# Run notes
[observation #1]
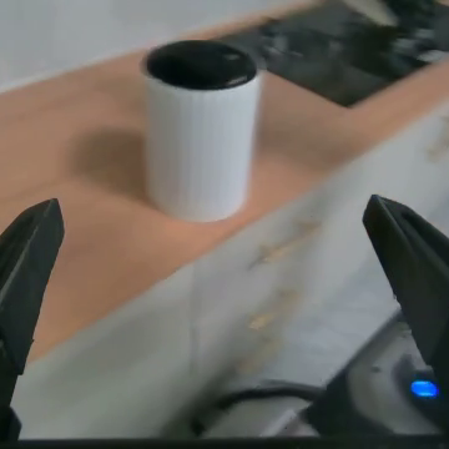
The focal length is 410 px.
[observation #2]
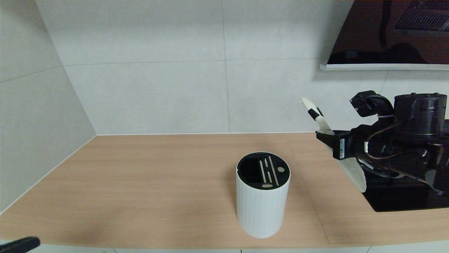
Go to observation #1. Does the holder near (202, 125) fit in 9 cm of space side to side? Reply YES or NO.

NO

